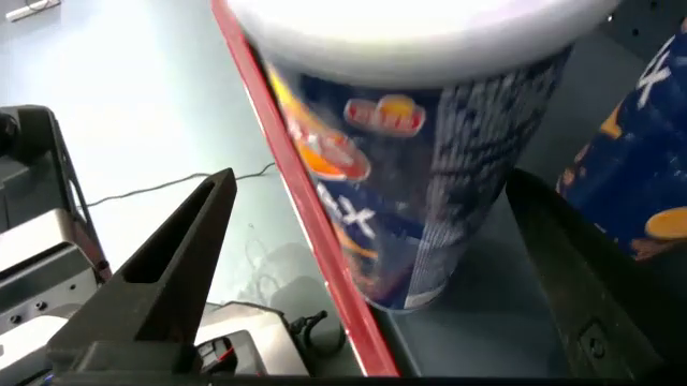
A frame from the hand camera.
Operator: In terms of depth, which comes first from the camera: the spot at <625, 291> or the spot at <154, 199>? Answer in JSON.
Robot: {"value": "spot at <625, 291>"}
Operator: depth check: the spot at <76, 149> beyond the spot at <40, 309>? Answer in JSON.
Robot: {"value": true}
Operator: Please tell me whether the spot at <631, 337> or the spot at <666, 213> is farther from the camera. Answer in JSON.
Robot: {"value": "spot at <666, 213>"}
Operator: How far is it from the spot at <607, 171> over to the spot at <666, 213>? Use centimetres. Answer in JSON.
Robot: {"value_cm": 2.7}
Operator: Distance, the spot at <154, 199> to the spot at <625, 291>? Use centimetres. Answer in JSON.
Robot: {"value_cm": 152.5}
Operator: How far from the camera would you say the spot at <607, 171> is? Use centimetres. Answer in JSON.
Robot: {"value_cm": 16.0}
